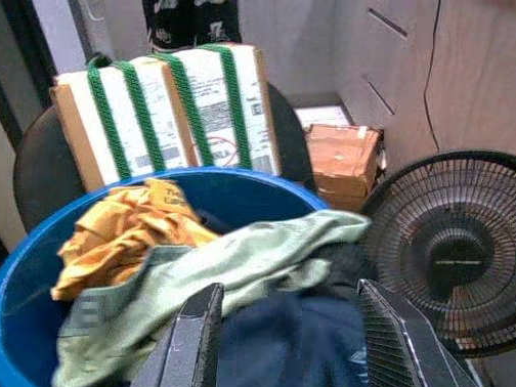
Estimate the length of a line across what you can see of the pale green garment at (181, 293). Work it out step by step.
Actual size ≈ 24.9 cm
Edges: (58, 357), (342, 211)
Apparent size = √((342 − 58)² + (357 − 211)²) = 319 px
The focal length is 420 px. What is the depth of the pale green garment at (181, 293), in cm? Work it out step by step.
Distance = focal length × actual size / apparent size = 420 × 24.9 / 319 = 32.8 cm
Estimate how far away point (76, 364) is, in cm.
29.3
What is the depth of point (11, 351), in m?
0.33
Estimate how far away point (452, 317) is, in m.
0.65
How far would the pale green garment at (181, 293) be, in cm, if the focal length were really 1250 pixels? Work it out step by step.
Distance = focal length × actual size / apparent size = 1250 × 24.9 / 319 = 97.6 cm
